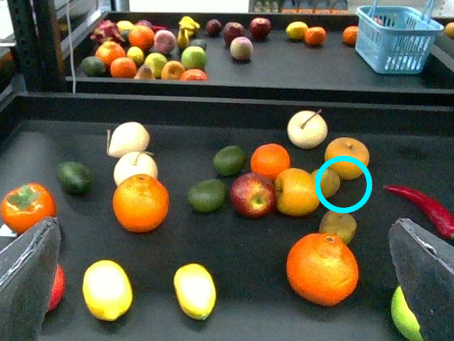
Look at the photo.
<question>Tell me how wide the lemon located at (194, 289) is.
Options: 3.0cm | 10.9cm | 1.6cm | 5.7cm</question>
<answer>5.7cm</answer>
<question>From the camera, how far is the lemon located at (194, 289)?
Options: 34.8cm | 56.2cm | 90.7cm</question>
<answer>56.2cm</answer>
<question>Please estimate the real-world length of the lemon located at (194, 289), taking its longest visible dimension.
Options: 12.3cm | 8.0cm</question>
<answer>8.0cm</answer>
